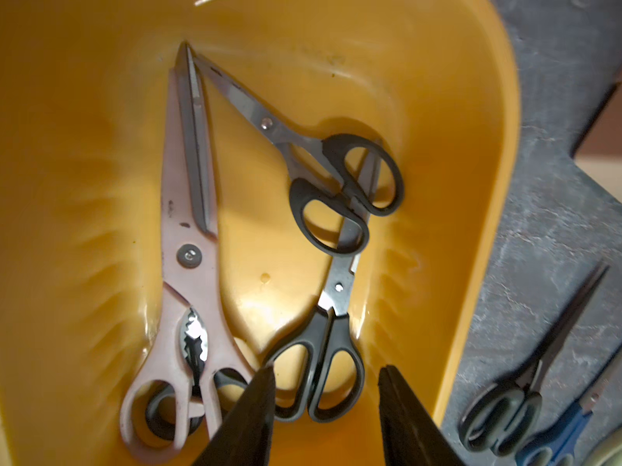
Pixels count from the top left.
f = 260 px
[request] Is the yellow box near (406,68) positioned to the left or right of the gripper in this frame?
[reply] right
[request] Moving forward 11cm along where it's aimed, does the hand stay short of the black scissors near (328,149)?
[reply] no
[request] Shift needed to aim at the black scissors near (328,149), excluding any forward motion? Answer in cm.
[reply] right by 0.1, up by 6.2
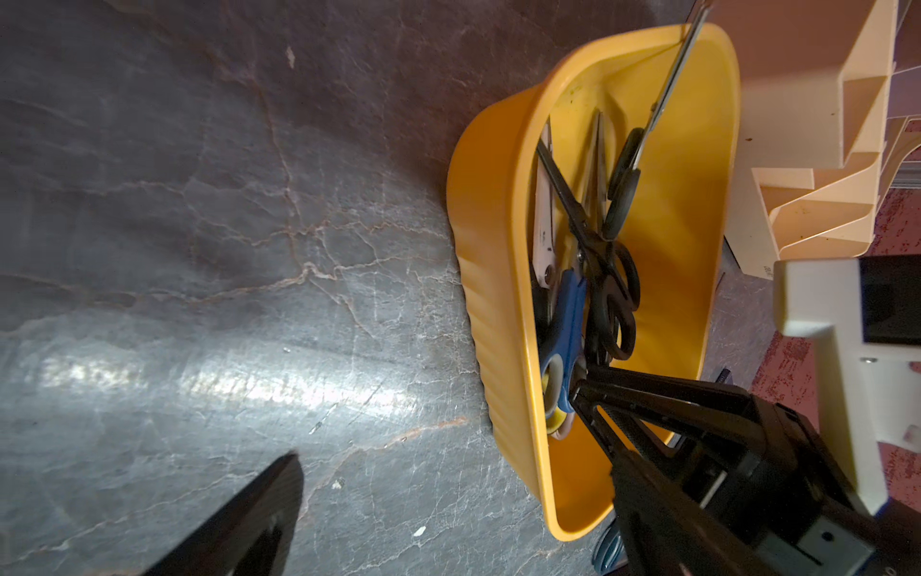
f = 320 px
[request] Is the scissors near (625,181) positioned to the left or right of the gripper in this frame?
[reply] right
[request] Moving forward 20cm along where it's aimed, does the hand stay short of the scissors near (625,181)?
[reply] no
